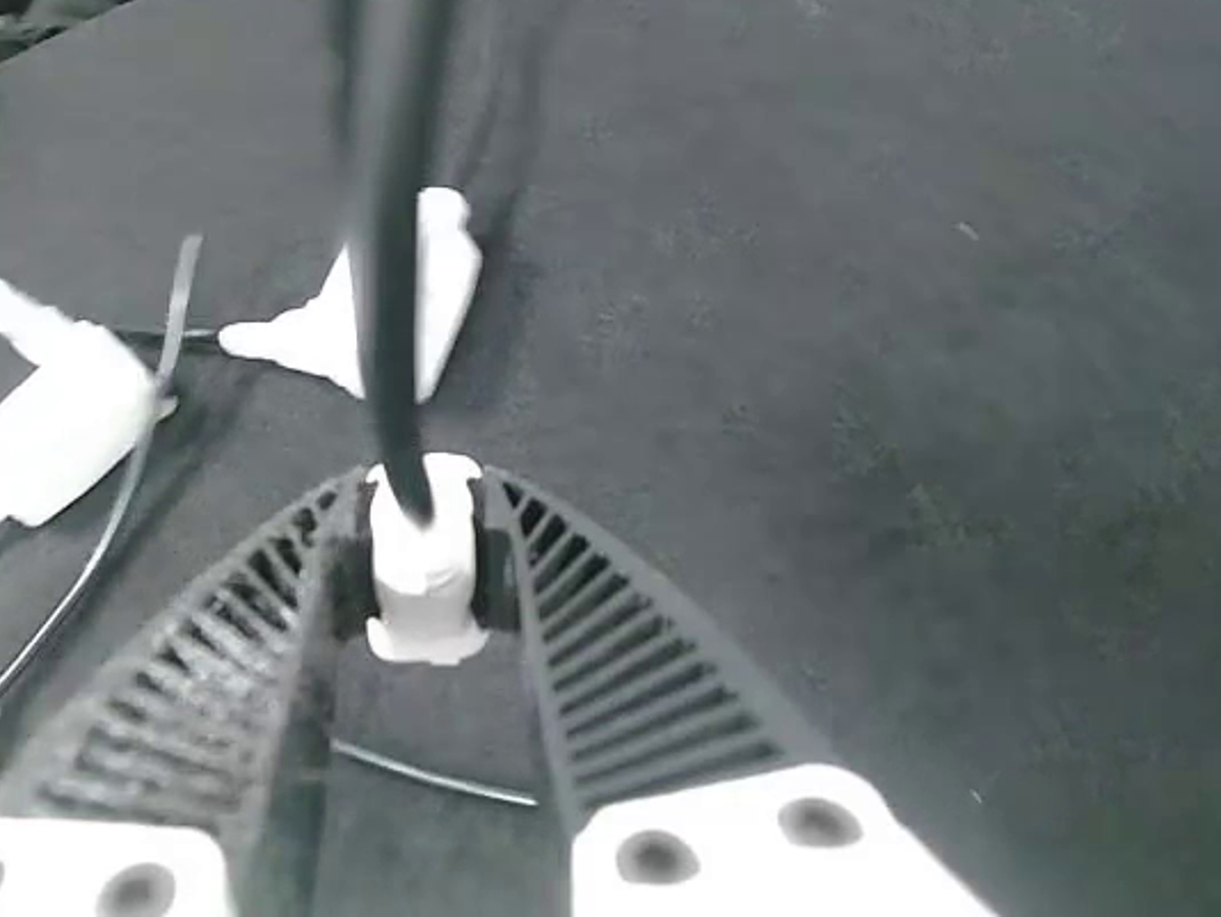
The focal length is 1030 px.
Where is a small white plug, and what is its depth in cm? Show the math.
Location: (424, 568)
Edge pixels: (373, 559), (474, 559)
Span in pixels = 474 - 373 = 101 px
Real span ≈ 1.2 cm
Depth = focal length × real span / span in pixels = 1030 × 1.2 / 101 = 12.2 cm
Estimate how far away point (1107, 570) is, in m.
0.185
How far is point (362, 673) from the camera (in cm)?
21.8
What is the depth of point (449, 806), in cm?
19.8
